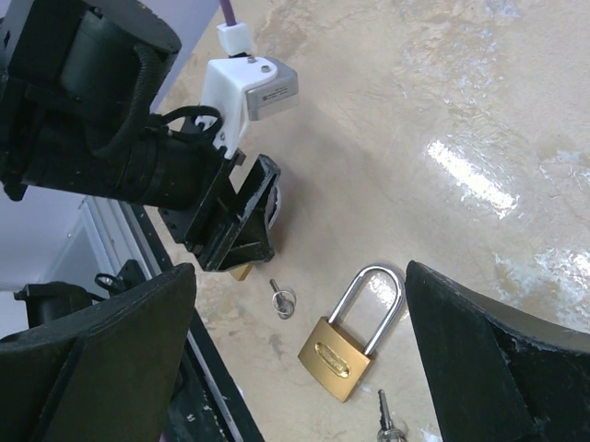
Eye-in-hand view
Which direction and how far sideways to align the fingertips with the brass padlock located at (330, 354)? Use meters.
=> 0.025 m right
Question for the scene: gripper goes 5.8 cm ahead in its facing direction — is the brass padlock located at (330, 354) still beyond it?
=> no
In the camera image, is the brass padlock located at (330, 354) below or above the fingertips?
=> below
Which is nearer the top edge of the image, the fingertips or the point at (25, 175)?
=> the point at (25, 175)
